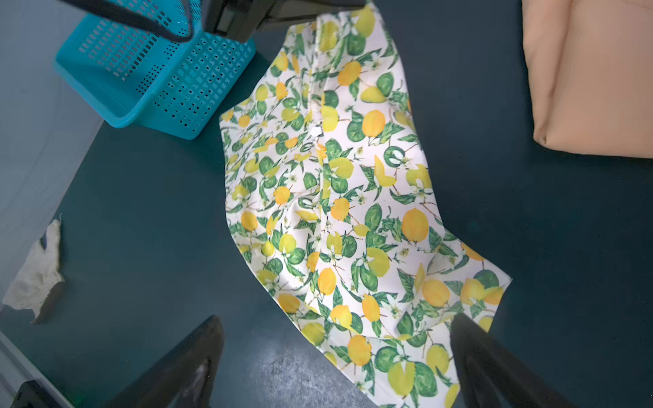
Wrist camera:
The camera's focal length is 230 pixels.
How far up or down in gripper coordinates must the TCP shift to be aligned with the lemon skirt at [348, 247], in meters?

down 0.041 m

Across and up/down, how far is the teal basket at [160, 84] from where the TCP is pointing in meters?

left 0.224 m, up 0.078 m

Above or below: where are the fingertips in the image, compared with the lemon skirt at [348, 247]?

below

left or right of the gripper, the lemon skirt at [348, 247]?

right

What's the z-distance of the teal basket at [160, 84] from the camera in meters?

roughly 0.299 m

